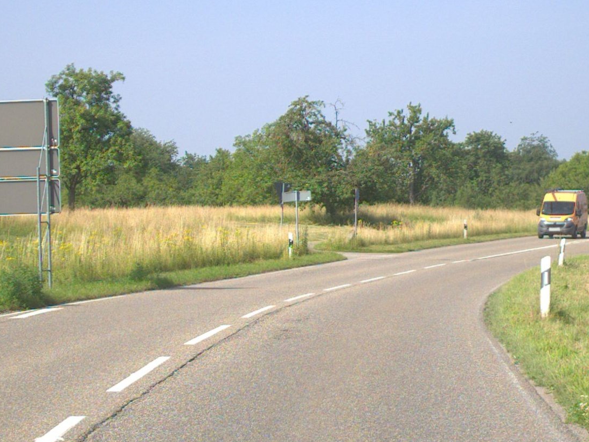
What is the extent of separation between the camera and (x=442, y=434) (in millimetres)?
13021

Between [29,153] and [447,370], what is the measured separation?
72.1ft

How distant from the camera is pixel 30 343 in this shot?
21649 mm

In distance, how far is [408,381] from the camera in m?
17.0

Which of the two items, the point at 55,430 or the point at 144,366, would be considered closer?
the point at 55,430

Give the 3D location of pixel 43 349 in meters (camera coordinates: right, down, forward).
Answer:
(-2.81, 1.43, 20.69)

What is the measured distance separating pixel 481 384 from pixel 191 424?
417cm

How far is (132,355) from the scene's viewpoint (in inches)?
787

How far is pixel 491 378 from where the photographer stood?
1754 centimetres

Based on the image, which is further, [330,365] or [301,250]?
[301,250]

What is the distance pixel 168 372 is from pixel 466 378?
9.41ft

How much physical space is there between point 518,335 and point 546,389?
6.72 meters

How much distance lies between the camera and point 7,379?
1707 cm

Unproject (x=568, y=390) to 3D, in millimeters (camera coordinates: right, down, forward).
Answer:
(2358, 1452, 15872)

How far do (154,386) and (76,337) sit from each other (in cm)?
656

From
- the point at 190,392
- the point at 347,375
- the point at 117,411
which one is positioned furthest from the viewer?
the point at 347,375

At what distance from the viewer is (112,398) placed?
1529cm

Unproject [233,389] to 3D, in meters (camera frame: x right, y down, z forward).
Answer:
(-0.53, 1.47, 16.13)

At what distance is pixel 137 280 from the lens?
3909 cm

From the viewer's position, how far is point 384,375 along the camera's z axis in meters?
17.7

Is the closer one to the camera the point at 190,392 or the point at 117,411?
the point at 117,411

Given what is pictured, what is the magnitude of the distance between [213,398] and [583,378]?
3.23 meters

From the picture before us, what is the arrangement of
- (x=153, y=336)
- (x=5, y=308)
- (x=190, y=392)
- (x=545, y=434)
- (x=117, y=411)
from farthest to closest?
(x=5, y=308), (x=153, y=336), (x=190, y=392), (x=117, y=411), (x=545, y=434)
